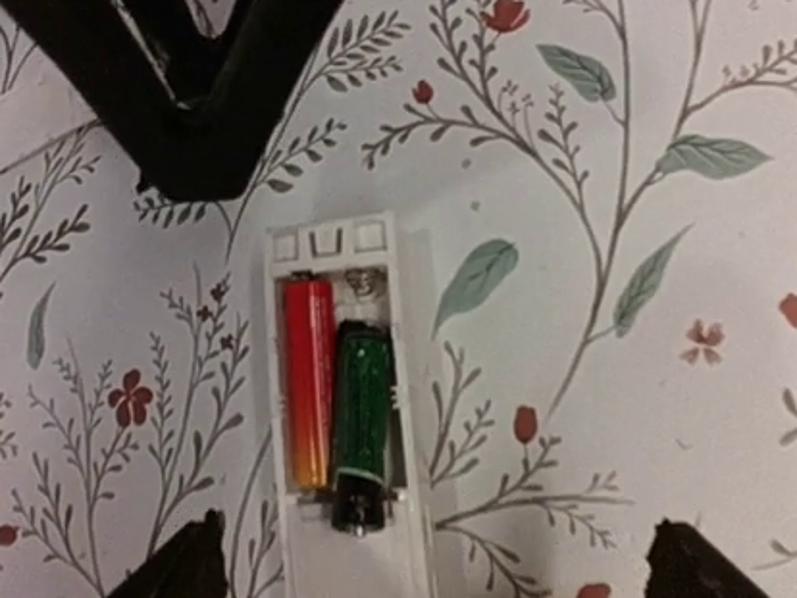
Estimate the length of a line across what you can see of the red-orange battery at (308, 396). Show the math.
Actual span ≈ 4.3 cm
Edges: (308, 277), (308, 489)
Apparent span = 489 − 277 = 212 px
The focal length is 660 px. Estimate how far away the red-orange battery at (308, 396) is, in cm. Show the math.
Depth = focal length × actual span / apparent span = 660 × 4.3 / 212 = 13.4 cm
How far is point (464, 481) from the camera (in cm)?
13.9
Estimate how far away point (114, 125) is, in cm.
9.3
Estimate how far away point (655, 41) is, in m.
0.164
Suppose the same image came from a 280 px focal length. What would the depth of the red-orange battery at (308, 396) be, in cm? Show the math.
Depth = focal length × actual span / apparent span = 280 × 4.3 / 212 = 5.7 cm
